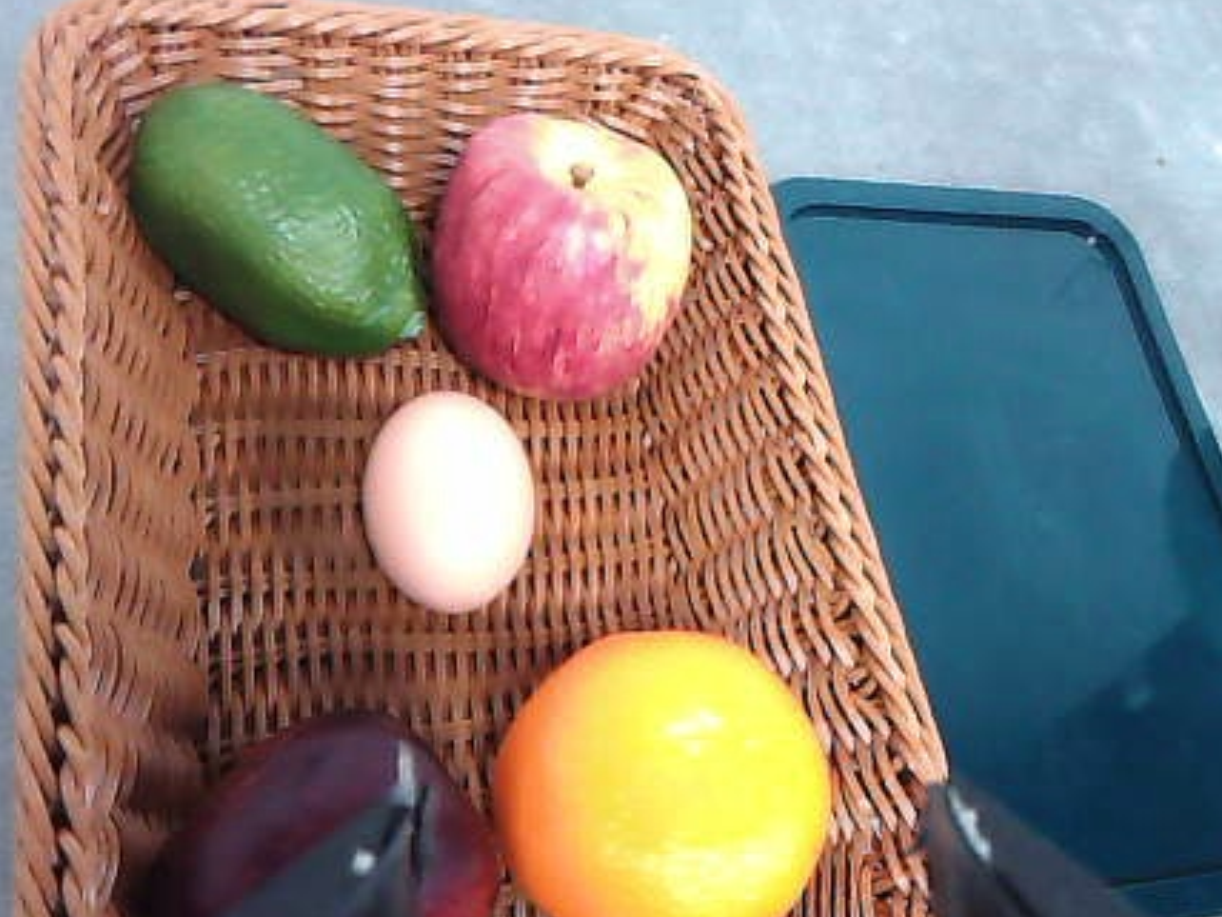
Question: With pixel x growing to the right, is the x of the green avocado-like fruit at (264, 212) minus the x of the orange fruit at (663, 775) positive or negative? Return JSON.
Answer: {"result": "negative"}

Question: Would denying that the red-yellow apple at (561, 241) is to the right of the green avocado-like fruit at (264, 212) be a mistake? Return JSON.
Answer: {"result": "yes"}

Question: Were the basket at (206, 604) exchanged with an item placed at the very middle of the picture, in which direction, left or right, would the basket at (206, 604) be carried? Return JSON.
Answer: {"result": "right"}

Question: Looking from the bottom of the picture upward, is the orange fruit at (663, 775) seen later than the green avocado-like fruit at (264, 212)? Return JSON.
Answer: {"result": "no"}

